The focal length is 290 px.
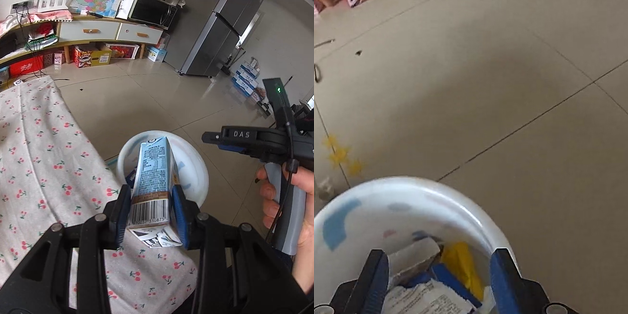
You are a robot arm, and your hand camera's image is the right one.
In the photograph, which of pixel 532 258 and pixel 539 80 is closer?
pixel 532 258

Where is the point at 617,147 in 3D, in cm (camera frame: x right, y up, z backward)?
(30.5, 2.4, -55.5)

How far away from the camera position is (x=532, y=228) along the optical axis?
0.50 meters

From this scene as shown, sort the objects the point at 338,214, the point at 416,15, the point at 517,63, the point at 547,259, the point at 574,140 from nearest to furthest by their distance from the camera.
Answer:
1. the point at 338,214
2. the point at 547,259
3. the point at 574,140
4. the point at 517,63
5. the point at 416,15

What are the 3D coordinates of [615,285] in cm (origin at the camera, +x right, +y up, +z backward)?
(25.9, -21.6, -43.4)

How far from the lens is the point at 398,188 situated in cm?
22.1

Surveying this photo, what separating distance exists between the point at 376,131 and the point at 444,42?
0.32 meters

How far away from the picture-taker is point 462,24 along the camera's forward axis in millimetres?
790

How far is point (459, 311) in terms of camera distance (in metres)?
0.26

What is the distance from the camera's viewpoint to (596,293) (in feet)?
1.42

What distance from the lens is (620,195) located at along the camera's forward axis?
20.02 inches

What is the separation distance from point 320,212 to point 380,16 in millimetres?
862

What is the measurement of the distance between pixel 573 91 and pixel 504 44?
225 millimetres

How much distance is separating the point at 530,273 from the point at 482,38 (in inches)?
23.38

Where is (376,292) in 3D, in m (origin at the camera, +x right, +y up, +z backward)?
(-0.033, -0.048, -0.092)

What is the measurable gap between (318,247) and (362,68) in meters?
0.65

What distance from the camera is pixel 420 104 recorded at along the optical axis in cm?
66.0

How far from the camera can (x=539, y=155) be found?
565 mm

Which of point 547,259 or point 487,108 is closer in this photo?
point 547,259

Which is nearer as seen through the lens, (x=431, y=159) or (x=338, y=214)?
(x=338, y=214)

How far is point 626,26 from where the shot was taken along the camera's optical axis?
0.74 metres

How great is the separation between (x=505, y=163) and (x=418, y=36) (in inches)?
18.62

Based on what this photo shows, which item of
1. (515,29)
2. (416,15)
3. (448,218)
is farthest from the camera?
(416,15)
